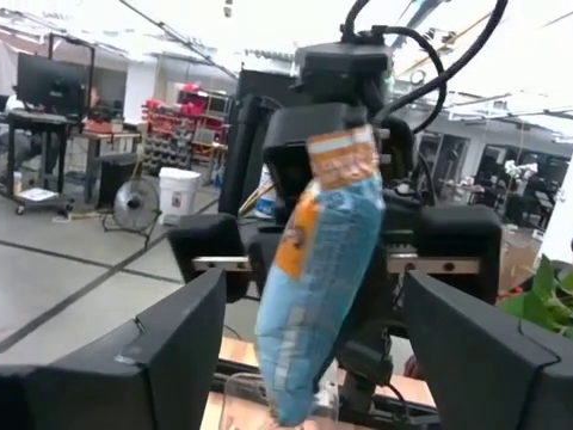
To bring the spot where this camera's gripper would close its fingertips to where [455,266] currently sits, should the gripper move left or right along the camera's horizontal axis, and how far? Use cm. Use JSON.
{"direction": "right", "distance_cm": 8.1}

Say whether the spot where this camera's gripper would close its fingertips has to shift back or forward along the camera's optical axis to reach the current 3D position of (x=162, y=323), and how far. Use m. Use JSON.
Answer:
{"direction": "back", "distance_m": 0.038}

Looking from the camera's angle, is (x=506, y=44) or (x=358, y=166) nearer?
(x=358, y=166)

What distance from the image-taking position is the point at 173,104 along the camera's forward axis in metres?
5.23

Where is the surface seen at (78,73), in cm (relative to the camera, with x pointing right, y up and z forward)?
(-201.0, 136.4, 367.6)

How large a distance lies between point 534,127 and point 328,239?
5.47 metres

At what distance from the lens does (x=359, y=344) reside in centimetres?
63.5

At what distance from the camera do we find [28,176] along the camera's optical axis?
157.51 inches

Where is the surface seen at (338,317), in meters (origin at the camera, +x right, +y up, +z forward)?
(0.019, -0.038, 0.144)

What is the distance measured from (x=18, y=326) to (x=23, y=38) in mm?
4540

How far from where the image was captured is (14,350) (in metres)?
1.93

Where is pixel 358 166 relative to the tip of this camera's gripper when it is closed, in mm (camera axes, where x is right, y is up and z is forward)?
(16, 36, 21)

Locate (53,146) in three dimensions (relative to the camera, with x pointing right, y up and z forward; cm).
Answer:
(-238.5, 70.1, 388.5)

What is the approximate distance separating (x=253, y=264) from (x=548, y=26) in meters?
5.21

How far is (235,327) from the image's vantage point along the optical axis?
8.319 ft

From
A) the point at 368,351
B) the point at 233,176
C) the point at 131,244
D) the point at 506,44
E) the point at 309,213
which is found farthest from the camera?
the point at 506,44

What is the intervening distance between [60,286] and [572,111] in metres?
5.40

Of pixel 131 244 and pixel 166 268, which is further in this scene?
pixel 131 244

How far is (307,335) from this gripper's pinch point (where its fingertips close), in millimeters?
43

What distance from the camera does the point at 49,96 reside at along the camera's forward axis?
365.9cm

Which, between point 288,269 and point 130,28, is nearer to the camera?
point 288,269

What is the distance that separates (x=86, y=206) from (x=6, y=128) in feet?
3.33

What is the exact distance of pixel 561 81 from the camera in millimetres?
4307

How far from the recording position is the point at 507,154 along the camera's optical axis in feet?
15.65

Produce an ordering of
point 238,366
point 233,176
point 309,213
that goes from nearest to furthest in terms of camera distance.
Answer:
point 309,213
point 238,366
point 233,176

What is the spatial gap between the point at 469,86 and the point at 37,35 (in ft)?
18.28

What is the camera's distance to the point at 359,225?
128mm
